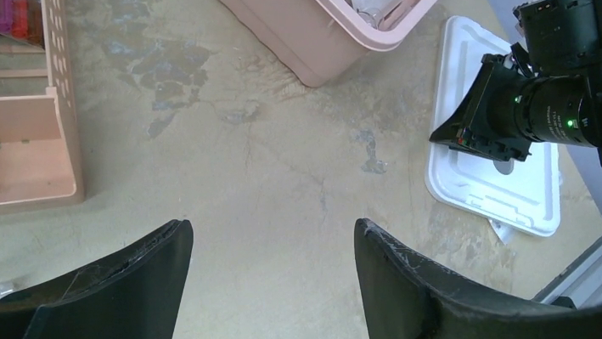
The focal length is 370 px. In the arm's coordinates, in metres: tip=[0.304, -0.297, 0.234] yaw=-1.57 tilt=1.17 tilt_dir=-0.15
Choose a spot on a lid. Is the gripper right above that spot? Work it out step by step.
Lid: pixel (506, 191)
Spot straight below the gripper: (203, 259)
Offset right in the picture ≈ 0.383 m
Offset up in the picture ≈ 0.096 m
Picture right, in the arm's axes = (cos(yaw), sin(yaw)) = (cos(-1.57), sin(-1.57)) = (0.001, -1.000)
Picture up, in the arm's axes = (-sin(yaw), cos(yaw)) = (1.000, 0.001)
Move = offset right · picture right + offset up · picture up = 0.383 · (0.001, -1.000) + 0.096 · (1.000, 0.001) = (0.096, -0.383) m
New position = tip + move = (0.304, -0.297) + (0.096, -0.383) = (0.400, -0.680) m
Length of the move = √(0.096² + (-0.383)²) = 0.395 m
Lined up (within 0.02 m)? 0.395 ≥ 0.02, so no
